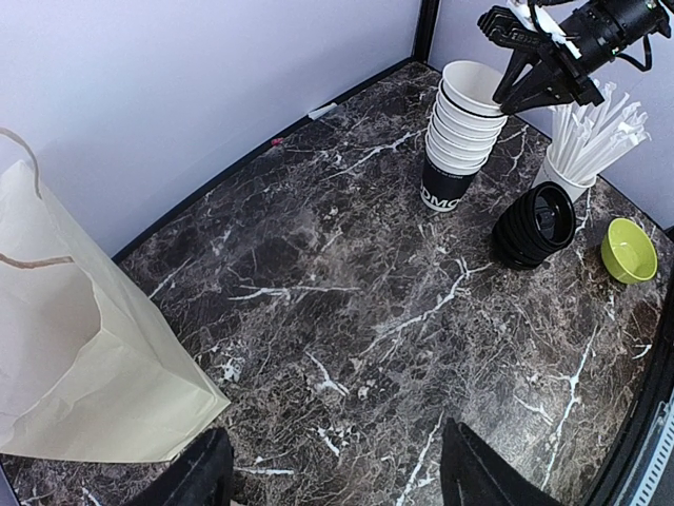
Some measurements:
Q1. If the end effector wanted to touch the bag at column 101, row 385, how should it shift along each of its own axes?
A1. Left by 13.9 centimetres, down by 5.7 centimetres, forward by 6.8 centimetres

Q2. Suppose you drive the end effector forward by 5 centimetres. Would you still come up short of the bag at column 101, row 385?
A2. Yep

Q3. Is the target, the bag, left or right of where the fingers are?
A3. left

